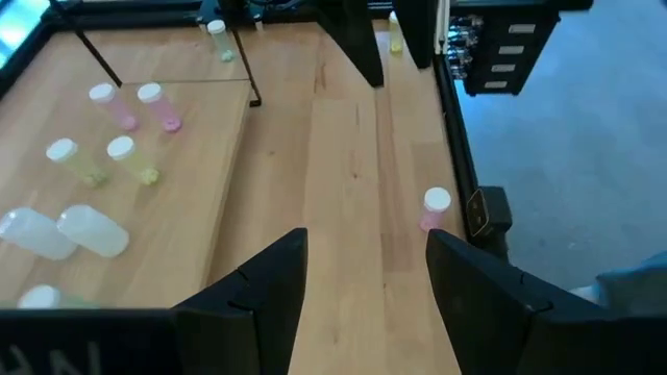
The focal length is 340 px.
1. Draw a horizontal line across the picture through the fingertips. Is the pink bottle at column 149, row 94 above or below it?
above
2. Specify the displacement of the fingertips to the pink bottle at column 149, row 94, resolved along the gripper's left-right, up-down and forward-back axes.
left: 9.0 inches, up: 1.1 inches and forward: 12.1 inches
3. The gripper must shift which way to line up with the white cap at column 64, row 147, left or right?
left
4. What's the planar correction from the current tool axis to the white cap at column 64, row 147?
left: 11.8 inches and down: 0.9 inches
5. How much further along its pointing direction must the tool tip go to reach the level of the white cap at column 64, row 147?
9.8 inches
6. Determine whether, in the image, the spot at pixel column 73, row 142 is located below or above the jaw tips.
above
